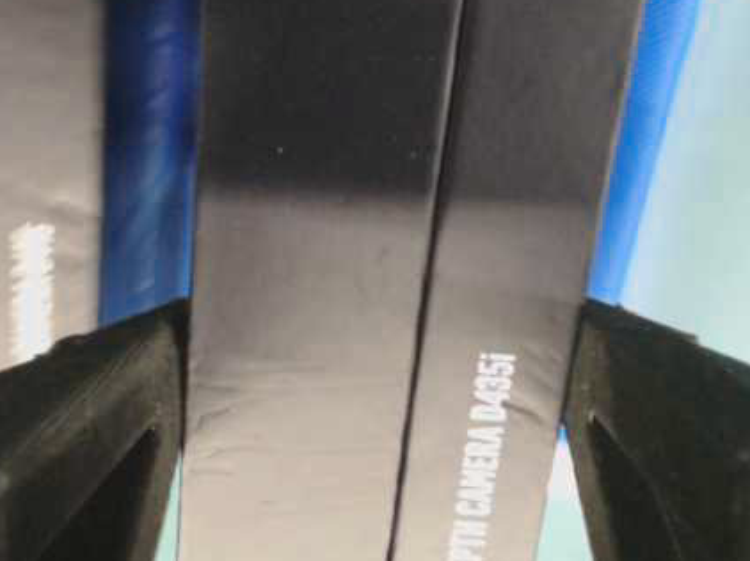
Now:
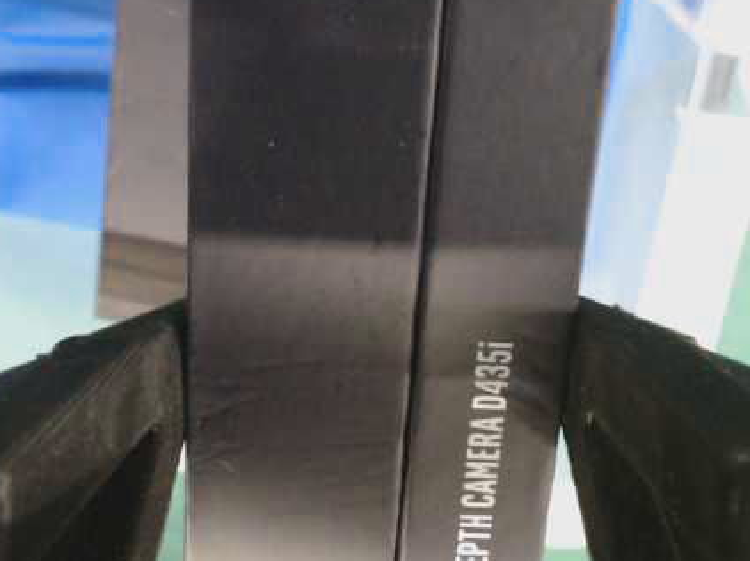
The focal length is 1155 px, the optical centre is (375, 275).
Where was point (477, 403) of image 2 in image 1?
moved
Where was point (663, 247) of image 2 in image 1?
out of view
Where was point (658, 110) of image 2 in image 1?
out of view
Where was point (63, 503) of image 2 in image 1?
on the gripper
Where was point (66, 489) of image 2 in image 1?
on the gripper
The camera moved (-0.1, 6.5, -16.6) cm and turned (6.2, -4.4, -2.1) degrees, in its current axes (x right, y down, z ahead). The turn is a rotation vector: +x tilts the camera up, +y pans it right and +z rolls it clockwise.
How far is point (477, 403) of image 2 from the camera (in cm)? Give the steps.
In image 1: it moved, so can't triangulate
Estimated depth ~ 14.9 cm
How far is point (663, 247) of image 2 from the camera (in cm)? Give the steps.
In image 1: out of view, so can't triangulate
Estimated depth ~ 31.1 cm
